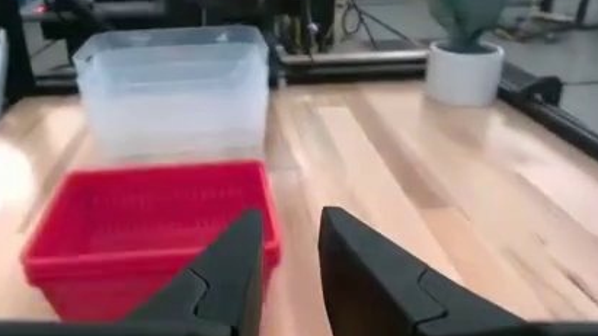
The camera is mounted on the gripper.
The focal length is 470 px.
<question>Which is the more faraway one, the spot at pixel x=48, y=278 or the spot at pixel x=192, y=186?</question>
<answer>The spot at pixel x=192, y=186</answer>
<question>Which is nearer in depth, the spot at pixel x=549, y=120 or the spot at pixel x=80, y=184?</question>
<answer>The spot at pixel x=80, y=184</answer>
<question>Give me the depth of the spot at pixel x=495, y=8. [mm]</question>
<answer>646 millimeters</answer>
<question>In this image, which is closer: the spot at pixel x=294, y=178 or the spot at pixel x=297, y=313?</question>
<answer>The spot at pixel x=297, y=313</answer>
